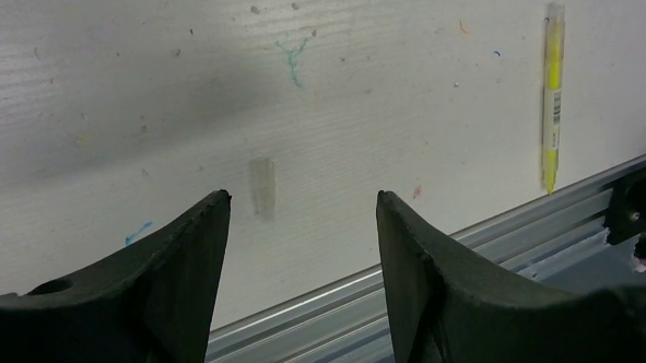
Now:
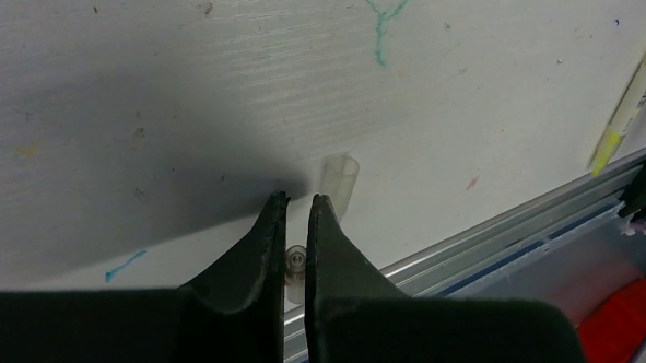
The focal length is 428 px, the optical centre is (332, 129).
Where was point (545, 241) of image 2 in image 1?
[529, 264]
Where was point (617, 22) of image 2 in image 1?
[497, 53]
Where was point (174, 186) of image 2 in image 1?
[167, 170]
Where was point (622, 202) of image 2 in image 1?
[606, 229]
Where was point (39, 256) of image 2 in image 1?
[84, 216]
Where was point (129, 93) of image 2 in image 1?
[136, 103]
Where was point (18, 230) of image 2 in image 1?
[72, 193]
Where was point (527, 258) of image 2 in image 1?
hidden
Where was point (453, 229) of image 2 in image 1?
hidden
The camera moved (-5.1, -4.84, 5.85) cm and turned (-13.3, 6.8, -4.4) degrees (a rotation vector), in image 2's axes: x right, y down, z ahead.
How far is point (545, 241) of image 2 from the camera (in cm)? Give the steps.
Match in image 1: (529, 264)
Lens distortion: small
Without the rotation = (529, 264) rotated by (13.3, -6.8, 4.4) degrees = (457, 168)
Disparity in x = 457 − 545 = -88 px
Pixels from centre = 457 − 332 = 125 px
Depth = (focal length × move right − pixels from centre × move ahead) ÷ disparity = (428 × (-5.1) − 125 × 5.85) ÷ (-88) = (-2182.8 − 731.25) ÷ (-88) = -2914.05 ÷ (-88) = 33.1 cm
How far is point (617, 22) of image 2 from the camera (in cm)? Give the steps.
Match in image 1: (497, 53)
Lens distortion: small
Without the rotation = (497, 53) rotated by (13.3, -6.8, 4.4) degrees = (459, -39)
Disparity in x = 459 − 617 = -158 px
Pixels from centre = 459 − 332 = 127 px
Depth = (focal length × move right − pixels from centre × move ahead) ÷ disparity = (428 × (-5.1) − 127 × 5.85) ÷ (-158) = (-2182.8 − 742.95) ÷ (-158) = -2925.75 ÷ (-158) = 18.5 cm
